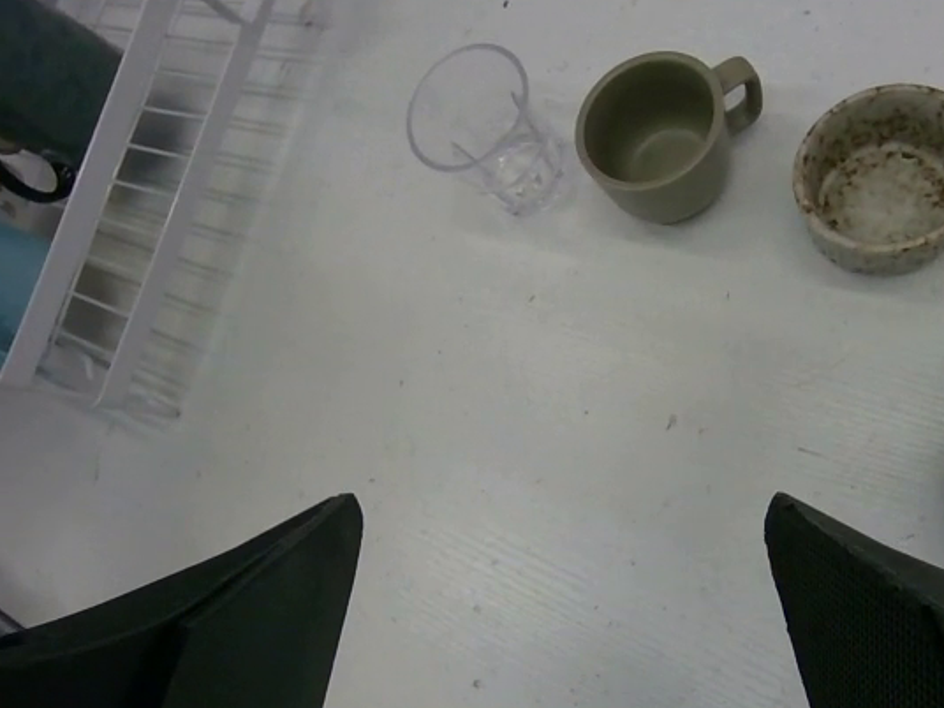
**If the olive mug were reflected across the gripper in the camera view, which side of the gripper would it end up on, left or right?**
left

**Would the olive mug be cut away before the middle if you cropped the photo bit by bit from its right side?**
yes

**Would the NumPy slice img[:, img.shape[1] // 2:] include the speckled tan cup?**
yes

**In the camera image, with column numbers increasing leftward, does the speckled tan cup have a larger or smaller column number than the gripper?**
smaller

